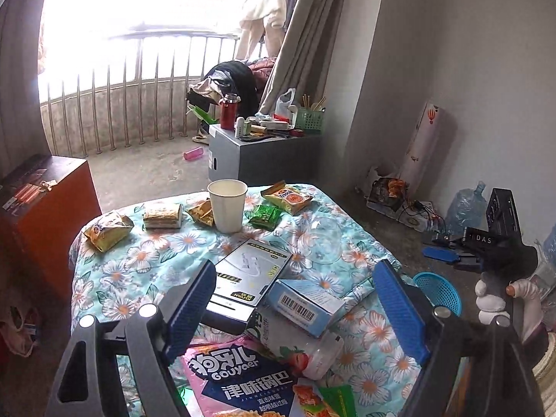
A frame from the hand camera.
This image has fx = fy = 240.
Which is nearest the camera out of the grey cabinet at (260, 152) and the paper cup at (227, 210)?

The paper cup is the nearer one.

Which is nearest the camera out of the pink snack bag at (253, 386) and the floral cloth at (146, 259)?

The pink snack bag is the nearer one.

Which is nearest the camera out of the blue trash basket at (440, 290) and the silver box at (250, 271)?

The silver box is the nearer one.

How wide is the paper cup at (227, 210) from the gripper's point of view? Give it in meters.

About 0.058m across.

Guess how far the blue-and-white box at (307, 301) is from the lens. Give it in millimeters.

224mm.

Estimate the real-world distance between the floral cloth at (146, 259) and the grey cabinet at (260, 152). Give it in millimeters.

Somewhere around 874mm.

